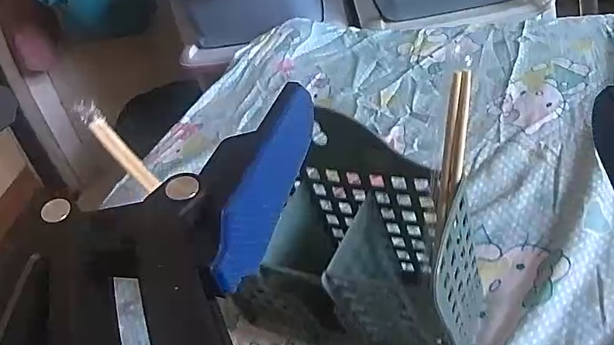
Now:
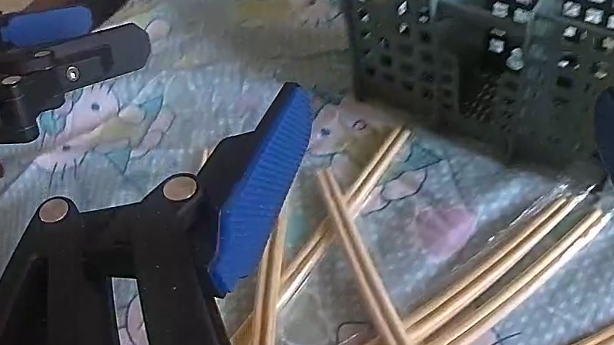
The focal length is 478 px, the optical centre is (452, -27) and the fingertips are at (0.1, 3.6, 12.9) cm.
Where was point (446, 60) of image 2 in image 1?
[291, 299]
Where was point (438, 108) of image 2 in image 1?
[308, 327]
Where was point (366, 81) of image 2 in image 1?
[248, 307]
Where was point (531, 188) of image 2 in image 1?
out of view
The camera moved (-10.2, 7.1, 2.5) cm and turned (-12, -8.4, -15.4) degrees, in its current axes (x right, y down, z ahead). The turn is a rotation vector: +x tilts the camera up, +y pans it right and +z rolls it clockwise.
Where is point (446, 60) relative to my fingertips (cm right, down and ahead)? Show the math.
Same point in image 1: (291, 299)
Lens distortion: too large to triangulate
Depth ≈ 25.4 cm
Right of the camera = (x − centre x) × depth ÷ focal length = (446 − 452) × 25.4 ÷ 478 = -0.3 cm
Down from the camera = (y − centre y) × depth ÷ focal length = (60 − (-27)) × 25.4 ÷ 478 = 4.6 cm
From the fingertips = (right, down, depth) − fingertips = (-0.3, 4.6, 25.4) − (0.1, 3.6, 12.9) = (-0.4, 1.0, 12.5) cm
Is that point where the fingertips would close? no
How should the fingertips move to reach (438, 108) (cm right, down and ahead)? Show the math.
Same point in image 1: (308, 327)
Lens distortion: too large to triangulate
Depth ≈ 27.3 cm
Right of the camera ≈ -0.8 cm
Down from the camera ≈ 8.0 cm
From the fingertips = (right, down, depth) − fingertips = (-0.8, 8.0, 27.3) − (0.1, 3.6, 12.9) = (-0.9, 4.4, 14.4) cm
Is that point where the fingertips would close? no
